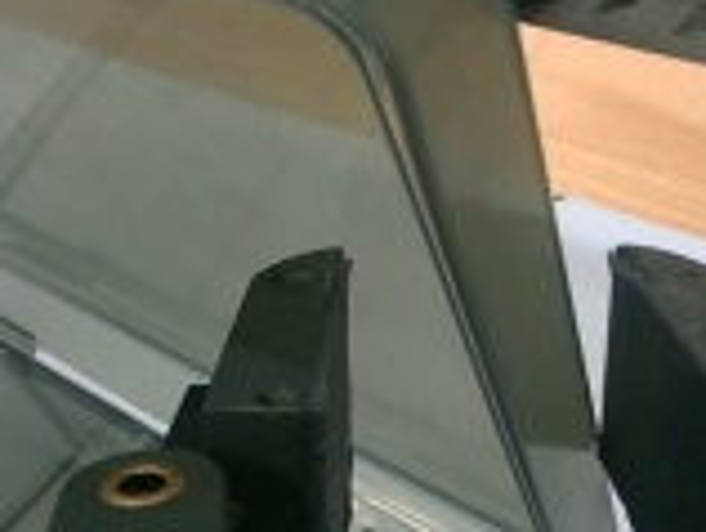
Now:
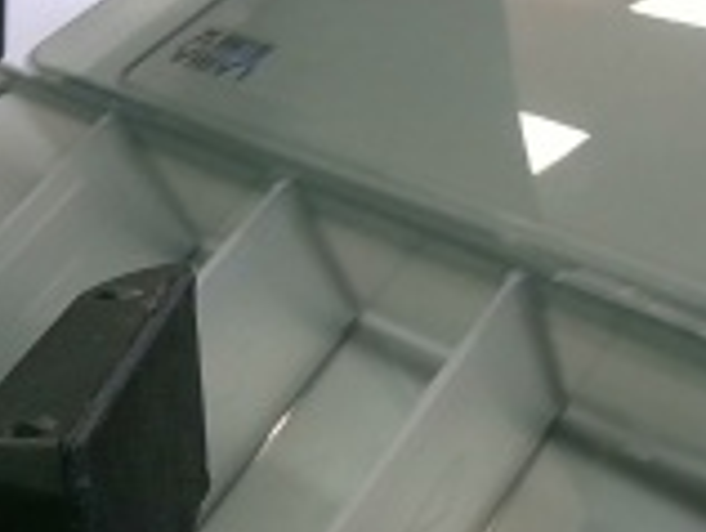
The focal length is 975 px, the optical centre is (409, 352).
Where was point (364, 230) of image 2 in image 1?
hidden
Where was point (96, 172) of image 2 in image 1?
out of view
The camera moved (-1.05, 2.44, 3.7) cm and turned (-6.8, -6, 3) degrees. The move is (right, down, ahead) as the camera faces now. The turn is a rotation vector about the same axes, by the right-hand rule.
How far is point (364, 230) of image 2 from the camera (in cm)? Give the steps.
Same point in image 1: hidden, so can't triangulate
Depth by eye ≈ 17.2 cm
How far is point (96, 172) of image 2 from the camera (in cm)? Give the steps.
Same point in image 1: out of view, so can't triangulate
Depth by eye ≈ 19.5 cm
